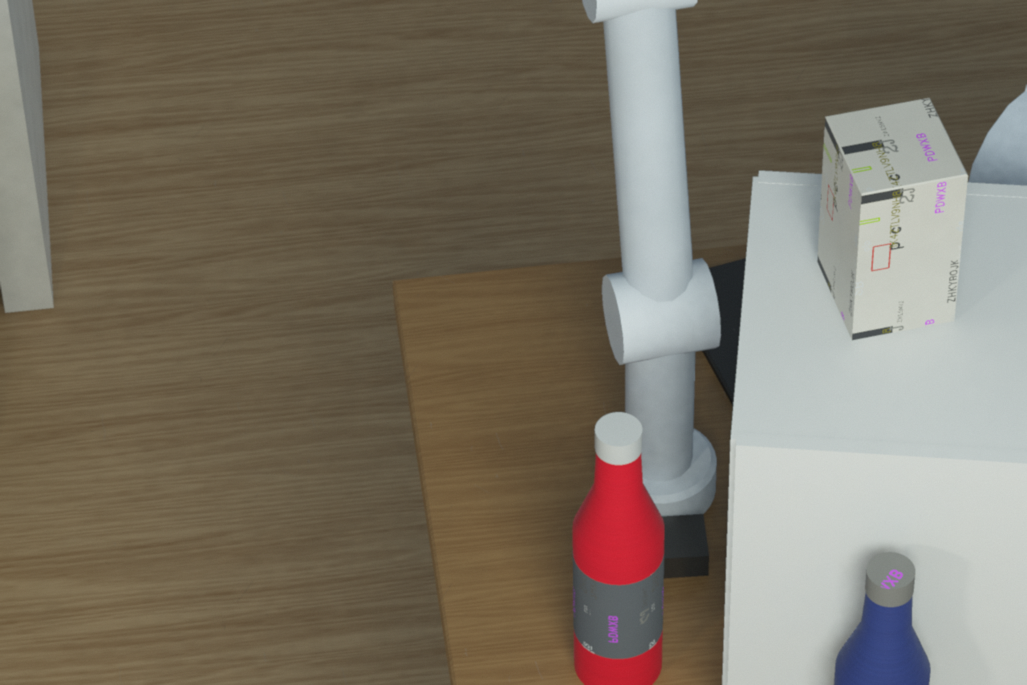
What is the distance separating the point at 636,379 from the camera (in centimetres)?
250.8

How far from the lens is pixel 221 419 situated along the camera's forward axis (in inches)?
141.33

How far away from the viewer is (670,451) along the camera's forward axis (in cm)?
255.0

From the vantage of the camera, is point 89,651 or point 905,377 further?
point 89,651

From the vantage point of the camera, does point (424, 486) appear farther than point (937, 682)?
Yes

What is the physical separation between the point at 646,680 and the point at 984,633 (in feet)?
0.85

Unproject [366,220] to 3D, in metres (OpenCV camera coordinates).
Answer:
(-0.151, -0.125, 3.784)

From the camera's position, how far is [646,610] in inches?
95.51

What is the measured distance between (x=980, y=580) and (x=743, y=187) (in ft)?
5.07

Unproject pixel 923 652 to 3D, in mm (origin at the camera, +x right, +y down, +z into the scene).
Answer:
(256, 194, 2303)

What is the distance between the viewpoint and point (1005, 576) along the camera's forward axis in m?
2.29

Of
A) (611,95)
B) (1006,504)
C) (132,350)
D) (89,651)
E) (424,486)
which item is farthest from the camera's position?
(132,350)

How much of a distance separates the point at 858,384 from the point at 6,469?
1.46m

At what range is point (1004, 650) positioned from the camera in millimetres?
2341

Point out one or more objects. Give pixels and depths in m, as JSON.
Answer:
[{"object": "bottle", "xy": [618, 565], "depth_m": 2.385}]

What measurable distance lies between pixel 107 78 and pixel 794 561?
180.7 cm

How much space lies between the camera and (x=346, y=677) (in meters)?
3.36

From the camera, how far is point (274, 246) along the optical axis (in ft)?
12.34
